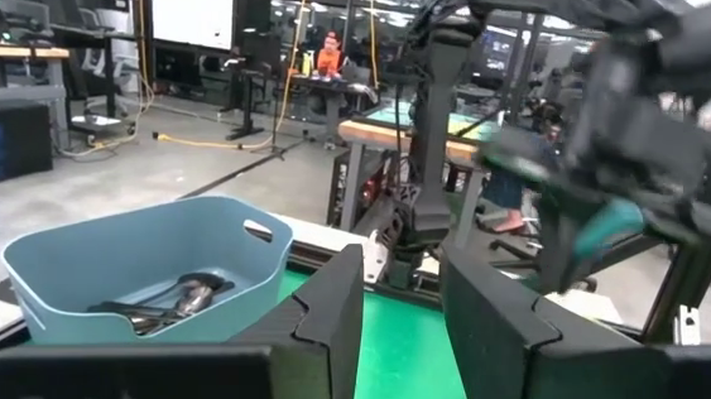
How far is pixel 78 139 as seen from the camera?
3608mm

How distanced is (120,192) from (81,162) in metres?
0.710

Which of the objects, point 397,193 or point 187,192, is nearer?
point 397,193

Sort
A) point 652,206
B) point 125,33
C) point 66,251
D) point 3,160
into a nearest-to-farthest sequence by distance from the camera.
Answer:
1. point 652,206
2. point 66,251
3. point 3,160
4. point 125,33

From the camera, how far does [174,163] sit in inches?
135.01

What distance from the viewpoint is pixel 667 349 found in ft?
0.118

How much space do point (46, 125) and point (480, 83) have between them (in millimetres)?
3037

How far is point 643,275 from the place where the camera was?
2.652 metres

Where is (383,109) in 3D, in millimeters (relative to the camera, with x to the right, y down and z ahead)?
(162, -520, 2344)

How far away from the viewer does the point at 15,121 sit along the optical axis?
2620mm

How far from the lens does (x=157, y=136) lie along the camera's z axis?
4018 millimetres

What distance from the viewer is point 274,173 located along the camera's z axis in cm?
354.9

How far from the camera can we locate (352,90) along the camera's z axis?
3.822 metres

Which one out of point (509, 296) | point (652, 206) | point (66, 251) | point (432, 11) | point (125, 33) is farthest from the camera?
point (125, 33)

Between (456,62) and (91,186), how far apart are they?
294.4 centimetres

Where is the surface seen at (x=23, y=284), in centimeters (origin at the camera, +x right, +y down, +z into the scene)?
(-28.4, 7.3, 35.3)

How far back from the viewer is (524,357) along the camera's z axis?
6.1 cm

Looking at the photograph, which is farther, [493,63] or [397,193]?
[493,63]

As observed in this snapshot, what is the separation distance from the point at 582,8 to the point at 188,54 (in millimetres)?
5459

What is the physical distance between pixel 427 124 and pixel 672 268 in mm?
365

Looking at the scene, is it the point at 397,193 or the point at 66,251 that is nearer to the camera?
the point at 66,251

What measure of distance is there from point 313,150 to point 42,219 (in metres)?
2.537

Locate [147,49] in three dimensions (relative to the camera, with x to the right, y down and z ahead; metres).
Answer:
(-2.505, -1.803, 4.908)
